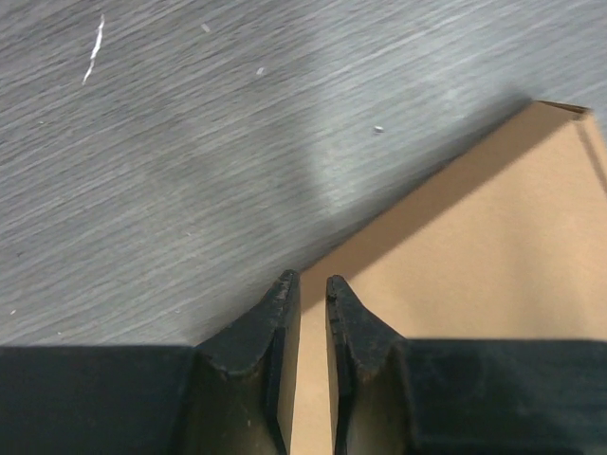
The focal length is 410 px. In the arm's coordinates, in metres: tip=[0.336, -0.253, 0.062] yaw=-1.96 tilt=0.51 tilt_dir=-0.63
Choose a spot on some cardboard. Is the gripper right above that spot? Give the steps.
Cardboard: at (505, 255)
Where the gripper would land: (299, 232)
Gap right in the image ≈ 0.085 m
Gap up in the image ≈ -0.003 m
Image right, in the arm's axes = (cos(yaw), sin(yaw)) = (cos(-1.96), sin(-1.96)) = (-0.379, -0.925)
Image up, in the arm's axes = (-sin(yaw), cos(yaw)) = (0.925, -0.379)
Move = gap right × image right + gap up × image up = 0.085 × (-0.379, -0.925) + (-0.003) × (0.925, -0.379) = (-0.035, -0.077) m
New position = tip + move = (0.336, -0.253) + (-0.035, -0.077) = (0.301, -0.330) m
Distance to move = √((-0.035)² + (-0.077)²) = 0.085 m
Lined up (within 0.02 m)? 0.085 ≥ 0.02, so no
